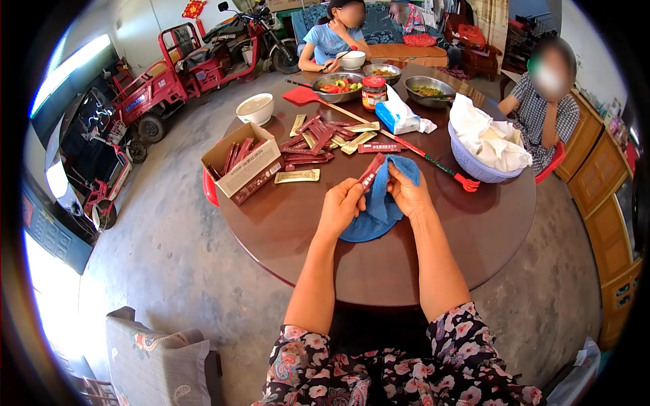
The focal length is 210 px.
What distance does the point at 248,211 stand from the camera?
51.6 cm

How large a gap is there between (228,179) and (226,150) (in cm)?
10.9

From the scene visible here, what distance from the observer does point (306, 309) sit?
0.996 feet

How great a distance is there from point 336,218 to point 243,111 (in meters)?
0.54

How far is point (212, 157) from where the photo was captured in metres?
0.45

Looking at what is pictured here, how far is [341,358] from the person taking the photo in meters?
0.29

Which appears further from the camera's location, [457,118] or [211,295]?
[211,295]

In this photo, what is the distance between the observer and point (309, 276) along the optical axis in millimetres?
324

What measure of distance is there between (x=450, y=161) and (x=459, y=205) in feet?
0.43

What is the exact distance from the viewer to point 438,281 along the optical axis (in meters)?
0.30

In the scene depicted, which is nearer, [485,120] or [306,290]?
[306,290]

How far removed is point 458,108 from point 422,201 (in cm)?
31.3

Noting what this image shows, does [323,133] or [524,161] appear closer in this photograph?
[524,161]

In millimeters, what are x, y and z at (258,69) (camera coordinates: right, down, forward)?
(-995, -1800, 2167)

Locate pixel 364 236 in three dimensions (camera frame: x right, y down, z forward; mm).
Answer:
(63, 61, 405)

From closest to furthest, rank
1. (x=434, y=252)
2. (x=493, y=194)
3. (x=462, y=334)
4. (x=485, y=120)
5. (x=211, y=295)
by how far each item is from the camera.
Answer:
(x=462, y=334), (x=434, y=252), (x=485, y=120), (x=493, y=194), (x=211, y=295)

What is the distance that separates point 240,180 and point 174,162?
6.332ft

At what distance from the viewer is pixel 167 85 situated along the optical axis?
4.606ft

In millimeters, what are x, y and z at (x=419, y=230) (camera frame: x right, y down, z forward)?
(151, 44, 341)

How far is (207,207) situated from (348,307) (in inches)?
50.29

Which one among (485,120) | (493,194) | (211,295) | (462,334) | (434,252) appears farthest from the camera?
(211,295)

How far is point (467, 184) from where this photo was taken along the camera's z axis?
0.42 meters

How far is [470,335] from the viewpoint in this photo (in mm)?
207
